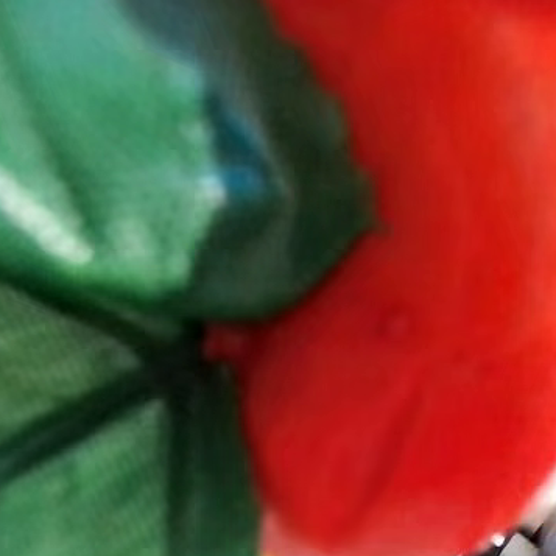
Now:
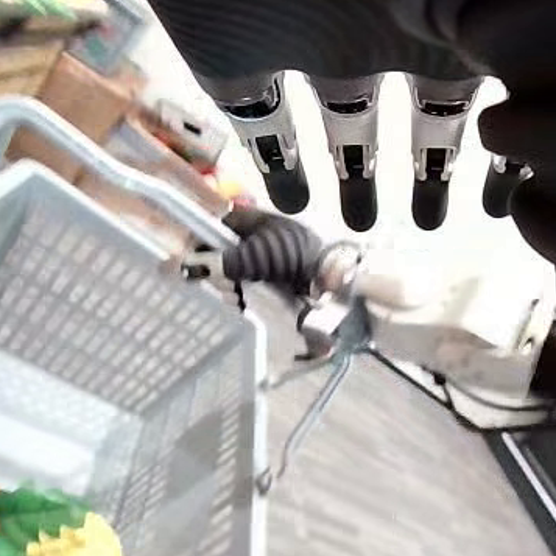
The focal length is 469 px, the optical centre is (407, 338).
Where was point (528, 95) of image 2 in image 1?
on the gripper
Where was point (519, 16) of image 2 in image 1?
on the gripper
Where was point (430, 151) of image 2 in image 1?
moved
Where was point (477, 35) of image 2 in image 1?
on the gripper
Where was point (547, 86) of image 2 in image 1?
on the gripper
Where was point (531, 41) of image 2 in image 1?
on the gripper
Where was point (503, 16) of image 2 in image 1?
on the gripper
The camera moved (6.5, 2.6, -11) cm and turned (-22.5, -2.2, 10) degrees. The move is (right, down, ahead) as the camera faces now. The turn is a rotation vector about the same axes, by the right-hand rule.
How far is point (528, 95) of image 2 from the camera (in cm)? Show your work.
In image 1: it moves with the camera, so can't triangulate
Depth by eye ≈ 6.2 cm
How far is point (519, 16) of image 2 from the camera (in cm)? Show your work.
In image 1: it moves with the camera, so can't triangulate
Depth by eye ≈ 5.1 cm
